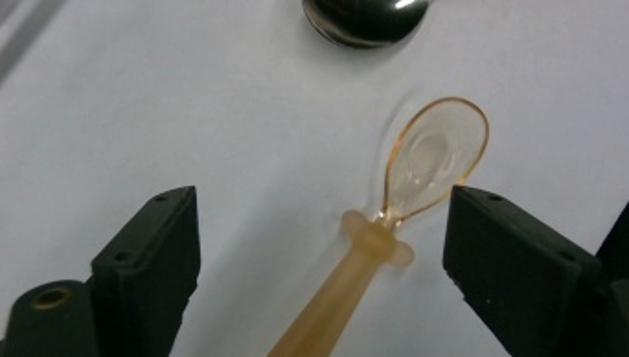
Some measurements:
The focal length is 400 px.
camera range to point x=228, y=264 (centimeters): 13.8
camera range to the white tabletop @ x=129, y=102 (centimeters): 14.0
camera range to point x=457, y=161 (centimeters): 15.1
camera range to the amber plastic spoon @ x=379, y=247 (centimeters): 14.0
camera range to the metal spoon @ x=365, y=0 (centimeters): 13.9
camera range to point x=335, y=98 (centimeters): 14.9
